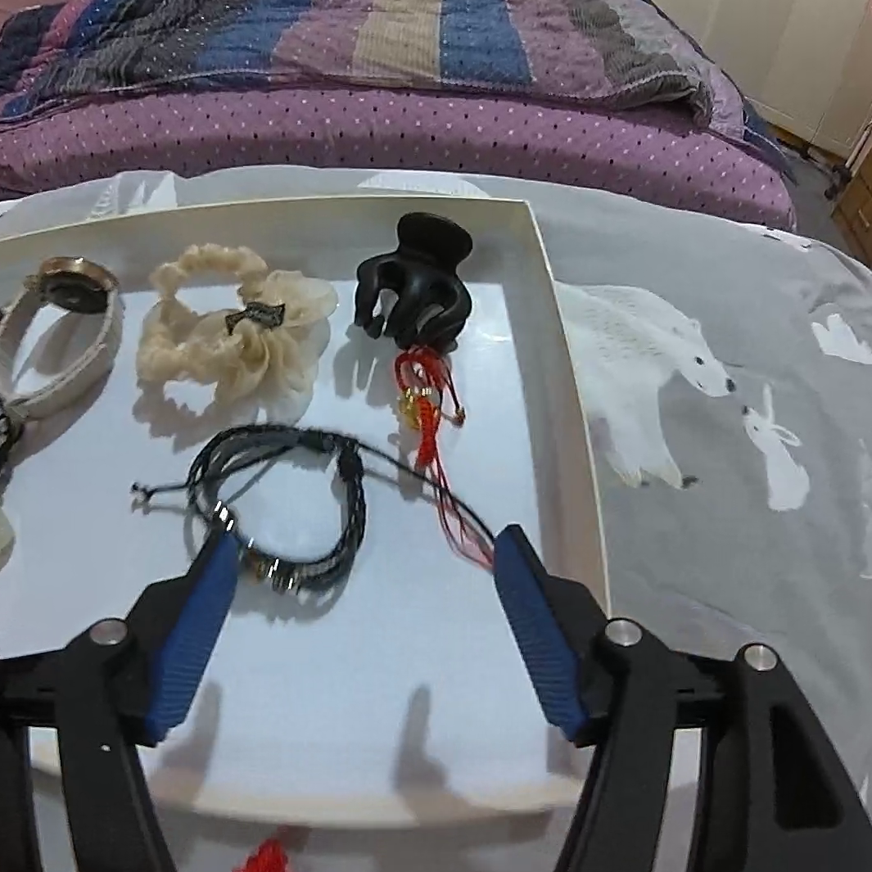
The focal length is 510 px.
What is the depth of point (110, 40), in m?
0.972
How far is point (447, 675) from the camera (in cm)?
15.5
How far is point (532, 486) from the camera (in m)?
0.184
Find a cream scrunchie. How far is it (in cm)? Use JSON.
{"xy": [186, 345], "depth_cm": 19.2}
